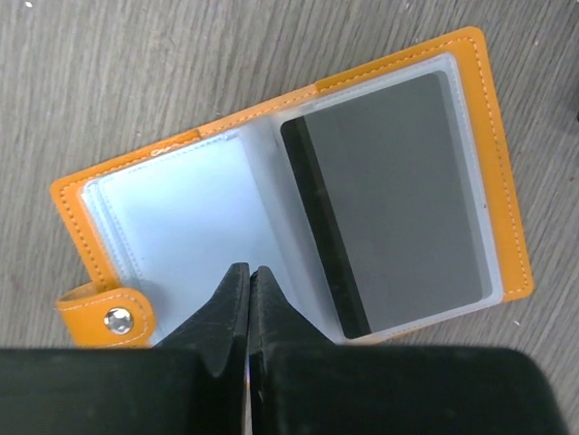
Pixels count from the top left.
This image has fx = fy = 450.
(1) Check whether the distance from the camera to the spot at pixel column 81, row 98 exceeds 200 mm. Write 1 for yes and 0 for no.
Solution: 0
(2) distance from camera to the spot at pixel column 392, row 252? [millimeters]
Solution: 164
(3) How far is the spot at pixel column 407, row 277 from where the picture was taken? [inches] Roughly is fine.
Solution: 7
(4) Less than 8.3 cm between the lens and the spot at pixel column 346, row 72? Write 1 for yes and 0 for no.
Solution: 0
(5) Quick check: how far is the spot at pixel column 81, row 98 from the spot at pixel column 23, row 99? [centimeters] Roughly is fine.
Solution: 2
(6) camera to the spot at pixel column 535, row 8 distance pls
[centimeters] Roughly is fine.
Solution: 16
